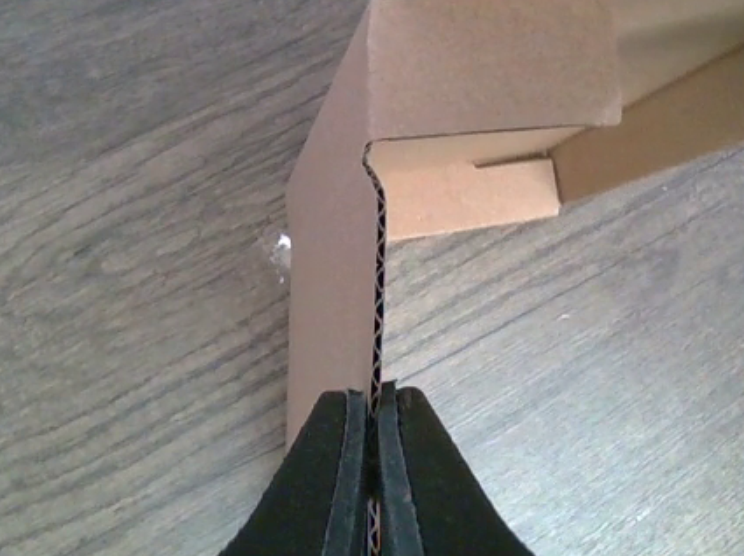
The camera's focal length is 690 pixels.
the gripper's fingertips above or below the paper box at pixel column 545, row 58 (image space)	Below.
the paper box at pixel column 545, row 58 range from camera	4 inches.
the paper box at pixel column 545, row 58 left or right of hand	Right.
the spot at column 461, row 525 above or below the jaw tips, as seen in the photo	Below.
